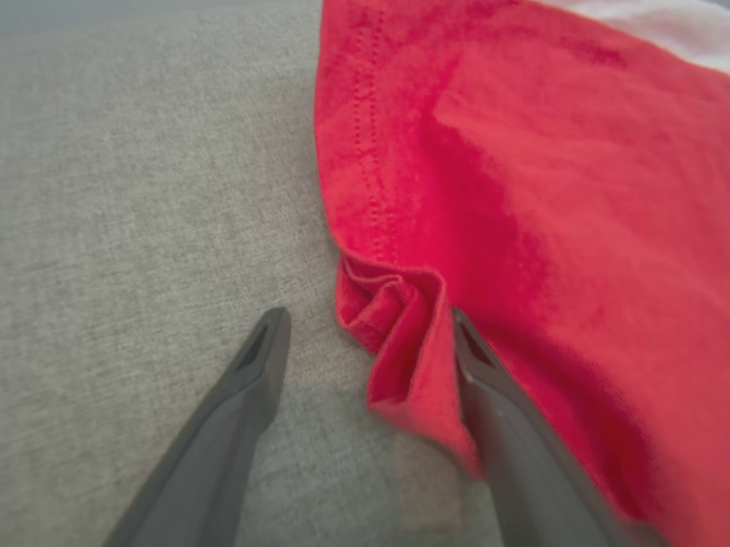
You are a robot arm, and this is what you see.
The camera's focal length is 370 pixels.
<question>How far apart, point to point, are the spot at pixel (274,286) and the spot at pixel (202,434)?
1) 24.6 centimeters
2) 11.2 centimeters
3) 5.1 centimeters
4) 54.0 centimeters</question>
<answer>3</answer>
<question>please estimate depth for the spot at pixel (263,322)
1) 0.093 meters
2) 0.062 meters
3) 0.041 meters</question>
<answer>1</answer>
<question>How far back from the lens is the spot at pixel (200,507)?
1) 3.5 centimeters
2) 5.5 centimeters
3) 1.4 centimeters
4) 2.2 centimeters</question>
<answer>2</answer>
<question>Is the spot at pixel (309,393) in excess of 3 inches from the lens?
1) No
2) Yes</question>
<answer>2</answer>
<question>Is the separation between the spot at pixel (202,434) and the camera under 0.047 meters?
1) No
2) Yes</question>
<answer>1</answer>
